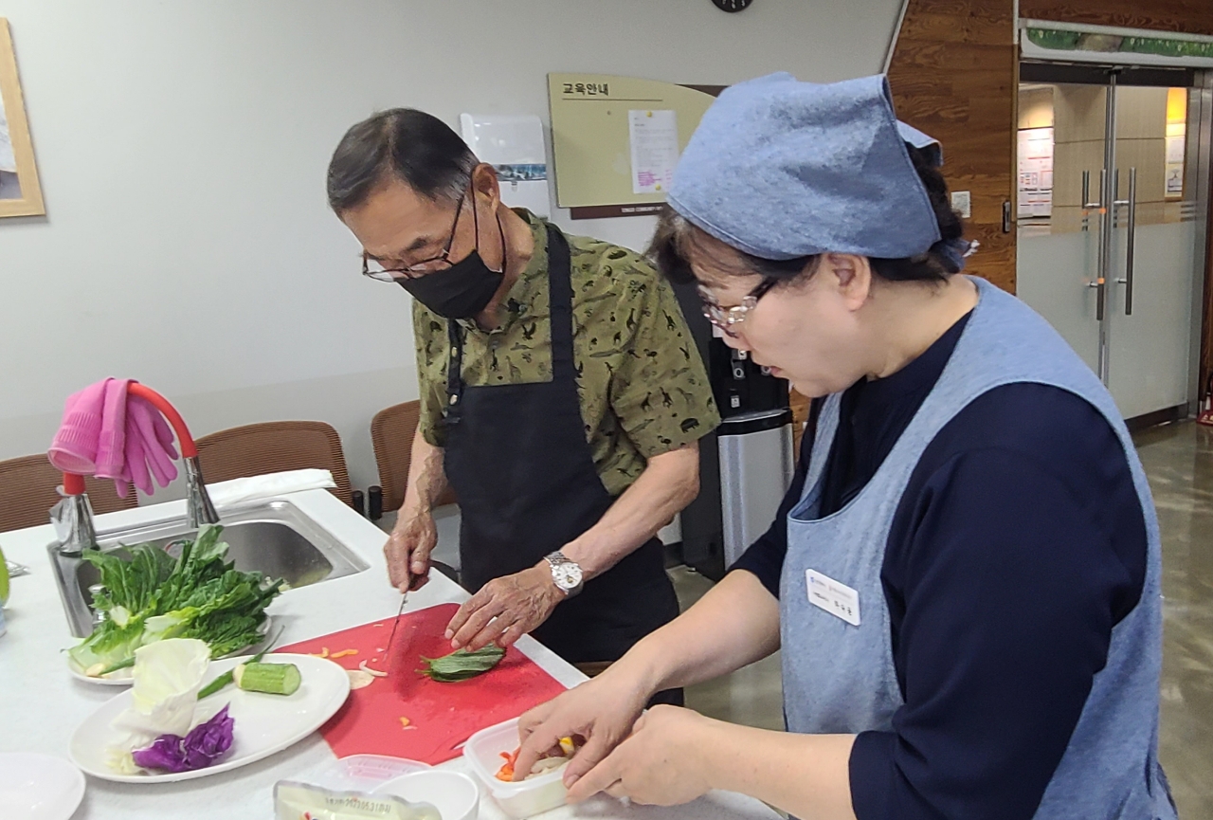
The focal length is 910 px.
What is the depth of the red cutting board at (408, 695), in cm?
117.0
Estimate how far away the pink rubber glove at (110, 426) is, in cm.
148.5
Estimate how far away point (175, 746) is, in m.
1.025
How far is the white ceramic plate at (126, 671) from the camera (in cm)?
125.4
